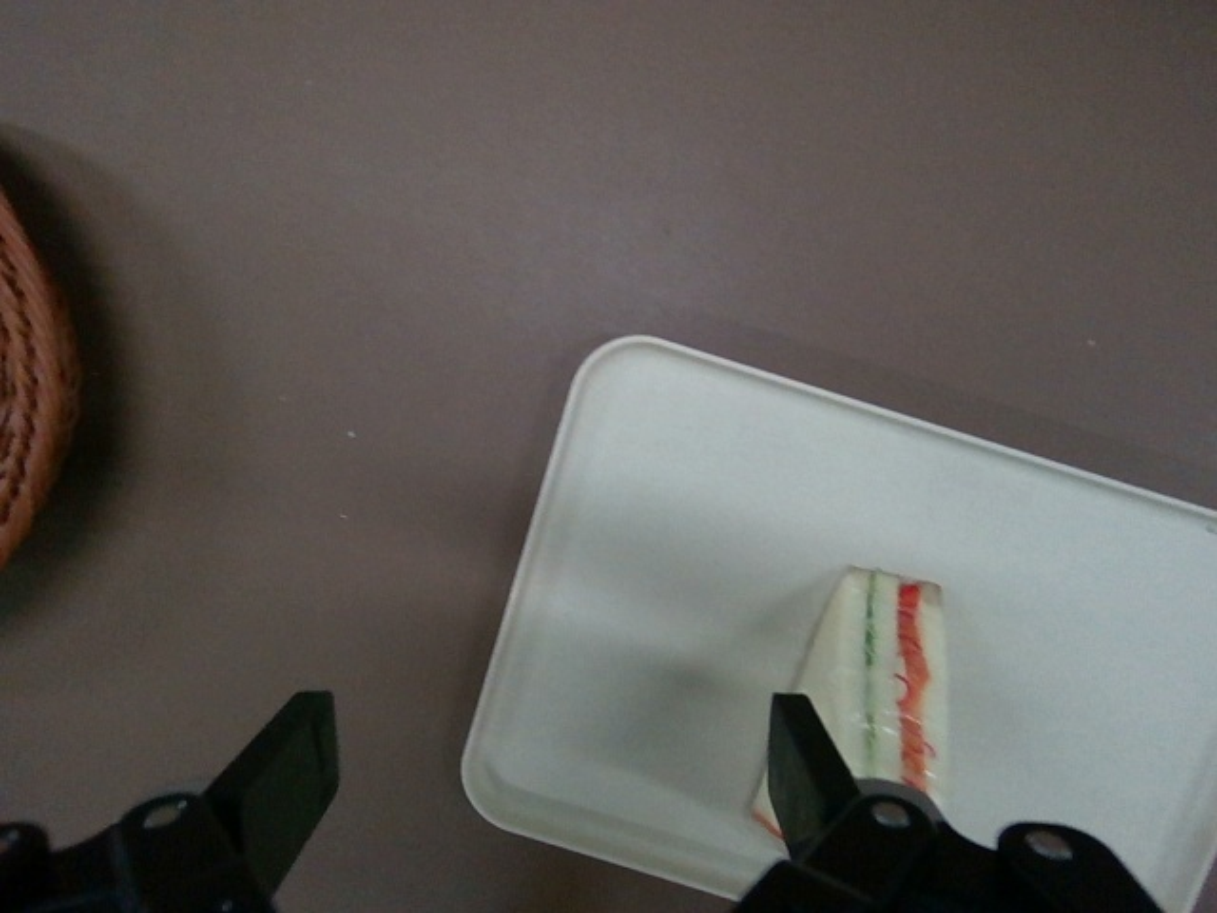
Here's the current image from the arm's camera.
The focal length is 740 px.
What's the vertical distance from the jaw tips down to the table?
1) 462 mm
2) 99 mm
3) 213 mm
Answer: 3) 213 mm
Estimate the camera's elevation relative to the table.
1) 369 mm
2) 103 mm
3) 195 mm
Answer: 1) 369 mm
